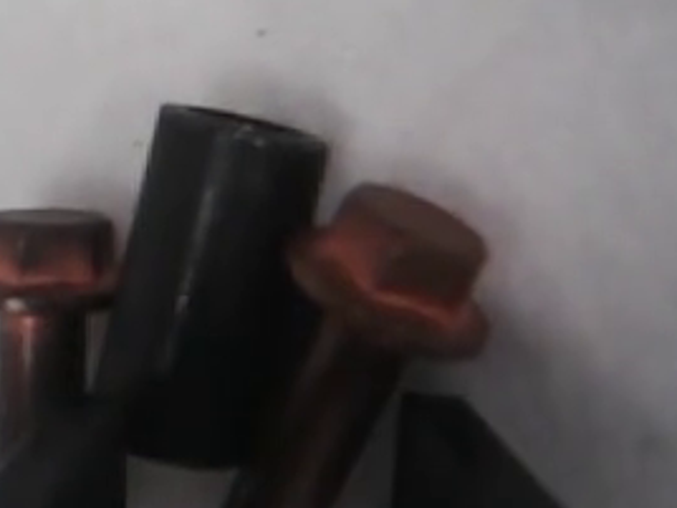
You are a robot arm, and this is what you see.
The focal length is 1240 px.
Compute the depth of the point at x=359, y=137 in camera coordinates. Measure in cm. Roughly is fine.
13 centimeters
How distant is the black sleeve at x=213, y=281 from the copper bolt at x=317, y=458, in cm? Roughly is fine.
2 centimeters
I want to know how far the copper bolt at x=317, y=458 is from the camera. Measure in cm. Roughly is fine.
11 centimeters
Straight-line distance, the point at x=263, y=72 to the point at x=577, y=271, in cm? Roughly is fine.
4 centimeters
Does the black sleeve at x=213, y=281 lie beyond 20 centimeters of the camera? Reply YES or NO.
NO
